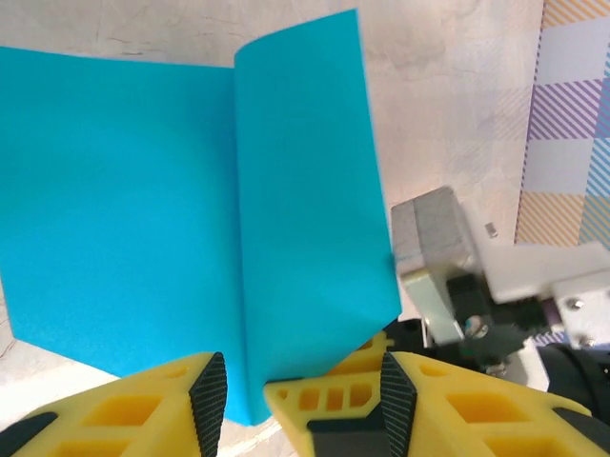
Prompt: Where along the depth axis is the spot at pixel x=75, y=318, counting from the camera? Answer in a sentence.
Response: It's 14.3 centimeters away.

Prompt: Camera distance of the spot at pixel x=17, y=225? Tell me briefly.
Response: 12.7 centimeters.

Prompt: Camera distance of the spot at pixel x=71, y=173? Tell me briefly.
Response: About 13.6 centimeters.

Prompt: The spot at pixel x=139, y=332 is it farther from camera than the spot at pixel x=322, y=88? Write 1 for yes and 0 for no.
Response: 1

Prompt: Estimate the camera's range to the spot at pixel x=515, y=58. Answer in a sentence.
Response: The depth is 48.1 centimeters.

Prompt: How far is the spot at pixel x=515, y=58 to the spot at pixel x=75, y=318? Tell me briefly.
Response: About 56.1 centimeters, straight-line.

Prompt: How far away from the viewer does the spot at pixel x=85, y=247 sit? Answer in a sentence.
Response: I'd say 14.3 centimeters.

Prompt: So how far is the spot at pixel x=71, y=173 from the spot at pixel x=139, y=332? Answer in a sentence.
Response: It's about 7.2 centimeters.

